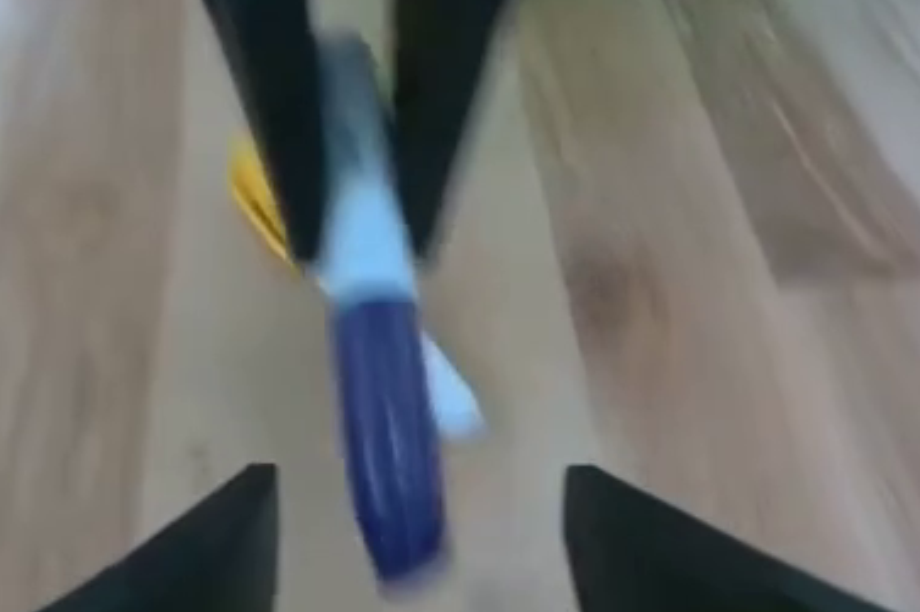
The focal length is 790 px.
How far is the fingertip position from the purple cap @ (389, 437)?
0.7 inches
